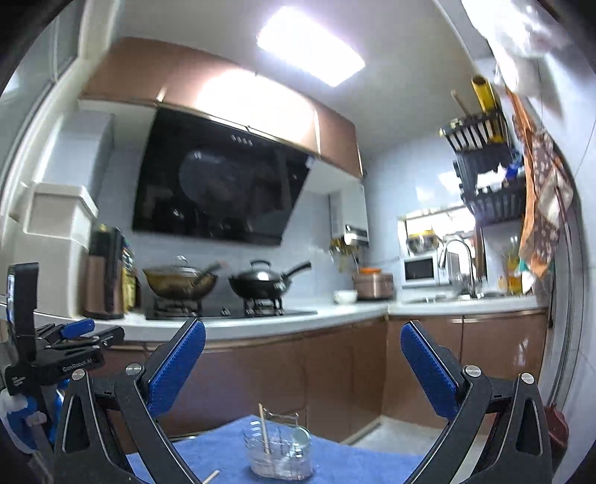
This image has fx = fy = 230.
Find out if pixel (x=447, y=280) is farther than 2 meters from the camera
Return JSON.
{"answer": false}
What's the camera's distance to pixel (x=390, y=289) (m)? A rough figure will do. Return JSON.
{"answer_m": 1.63}
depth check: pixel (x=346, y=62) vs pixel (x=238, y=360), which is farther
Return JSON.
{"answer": "pixel (x=346, y=62)"}
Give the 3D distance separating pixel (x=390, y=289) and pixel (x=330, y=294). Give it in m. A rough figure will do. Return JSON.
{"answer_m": 0.46}
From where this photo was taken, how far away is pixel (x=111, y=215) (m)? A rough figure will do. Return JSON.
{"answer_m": 0.86}
